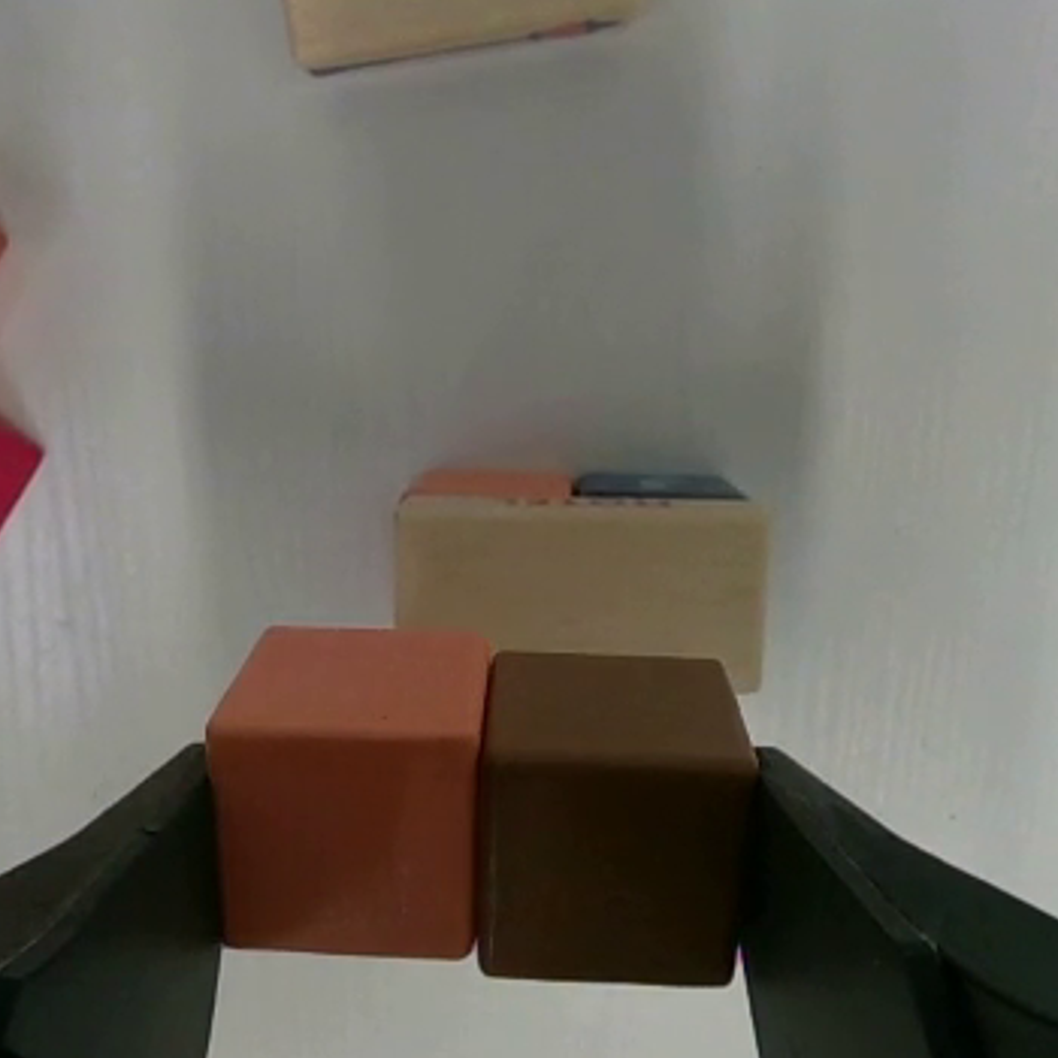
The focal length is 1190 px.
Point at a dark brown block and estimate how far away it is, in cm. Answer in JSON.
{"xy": [621, 769], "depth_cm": 12.6}
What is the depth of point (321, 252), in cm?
22.2
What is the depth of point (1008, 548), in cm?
23.0
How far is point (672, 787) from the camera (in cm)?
12.7
